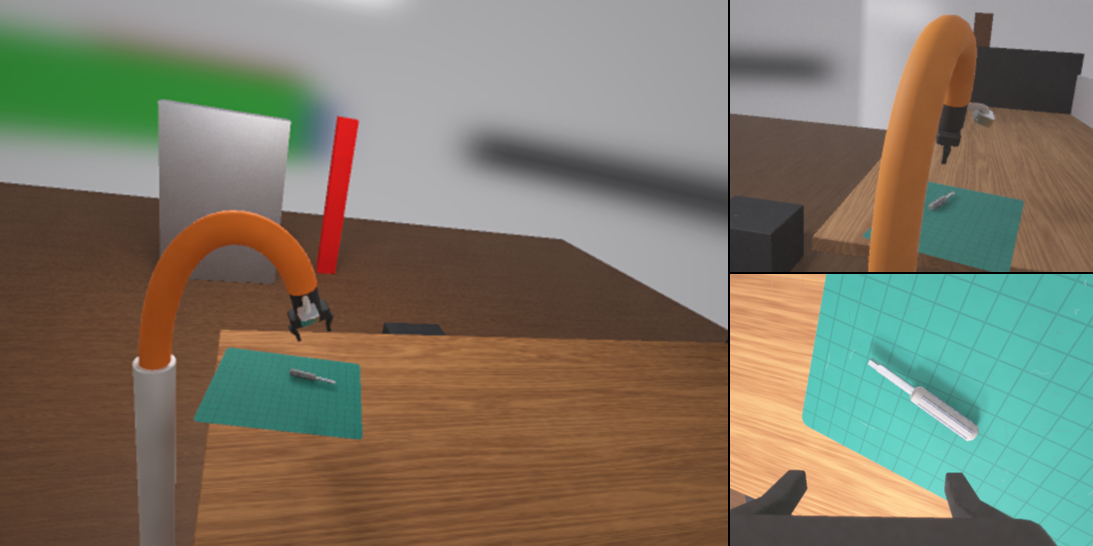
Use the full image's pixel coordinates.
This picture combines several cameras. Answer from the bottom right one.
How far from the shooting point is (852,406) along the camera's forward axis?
250 mm

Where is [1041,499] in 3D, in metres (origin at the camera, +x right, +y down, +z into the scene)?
(0.119, 0.082, 0.222)

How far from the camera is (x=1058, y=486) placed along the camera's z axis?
21.4cm

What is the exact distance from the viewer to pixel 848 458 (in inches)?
10.76

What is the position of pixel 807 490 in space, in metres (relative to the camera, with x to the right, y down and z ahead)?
(-0.140, 0.109, 0.311)

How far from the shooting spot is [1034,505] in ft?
0.741

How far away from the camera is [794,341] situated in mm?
247

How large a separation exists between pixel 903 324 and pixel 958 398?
0.079 m

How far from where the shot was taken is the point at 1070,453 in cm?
20.3

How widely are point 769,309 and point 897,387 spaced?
0.509 feet

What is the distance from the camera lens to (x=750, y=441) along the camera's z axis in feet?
1.031

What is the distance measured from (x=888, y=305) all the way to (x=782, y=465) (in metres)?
0.247

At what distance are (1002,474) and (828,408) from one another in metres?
0.190

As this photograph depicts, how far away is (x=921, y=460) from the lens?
0.806 ft

